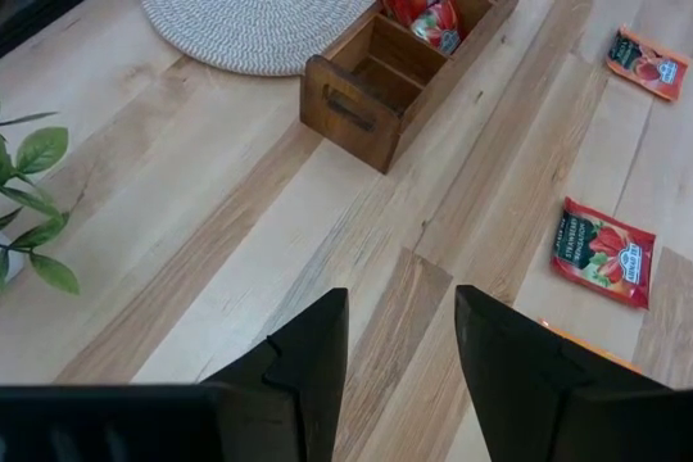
The side of the image the red tea packet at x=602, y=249 must move toward to reach the wooden box at x=362, y=122 is the left.
Sliding the wooden box at x=362, y=122 over to the red tea packet would move it in the image in this vertical direction: down.
